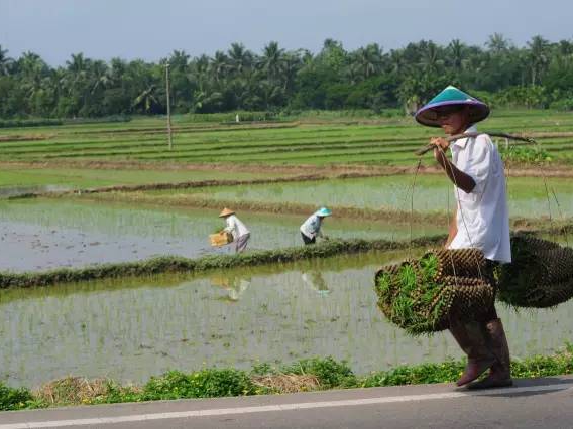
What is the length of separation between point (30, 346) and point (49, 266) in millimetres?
4723

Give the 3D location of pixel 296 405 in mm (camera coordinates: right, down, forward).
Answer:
(39, 771, 4226)

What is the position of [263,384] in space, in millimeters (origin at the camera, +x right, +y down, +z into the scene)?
(-106, 795, 4904)

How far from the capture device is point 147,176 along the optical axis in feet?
81.1

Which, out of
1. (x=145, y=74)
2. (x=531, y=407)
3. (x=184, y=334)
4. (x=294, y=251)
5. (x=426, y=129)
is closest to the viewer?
(x=531, y=407)

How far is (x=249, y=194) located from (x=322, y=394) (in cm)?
1536

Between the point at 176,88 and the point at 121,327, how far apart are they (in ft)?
226

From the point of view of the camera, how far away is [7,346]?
321 inches

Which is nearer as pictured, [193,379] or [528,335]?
[193,379]

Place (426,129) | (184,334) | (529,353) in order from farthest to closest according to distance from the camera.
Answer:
1. (426,129)
2. (184,334)
3. (529,353)

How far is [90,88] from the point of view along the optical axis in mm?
71485

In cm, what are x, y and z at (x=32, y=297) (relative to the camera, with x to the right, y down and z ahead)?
(-255, 84, 1056)

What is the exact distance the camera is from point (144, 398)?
4539 millimetres

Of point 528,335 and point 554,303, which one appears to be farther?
point 528,335

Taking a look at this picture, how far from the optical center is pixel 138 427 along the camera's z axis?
396cm

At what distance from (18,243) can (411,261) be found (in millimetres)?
11516

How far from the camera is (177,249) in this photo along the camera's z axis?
13926mm

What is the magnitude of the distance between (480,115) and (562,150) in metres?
22.5

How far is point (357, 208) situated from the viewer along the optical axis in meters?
16.5

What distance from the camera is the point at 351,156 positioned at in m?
27.2

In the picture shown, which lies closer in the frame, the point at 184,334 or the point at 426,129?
the point at 184,334

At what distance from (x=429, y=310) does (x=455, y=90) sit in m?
1.05

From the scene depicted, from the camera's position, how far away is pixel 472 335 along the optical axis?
4.41 meters
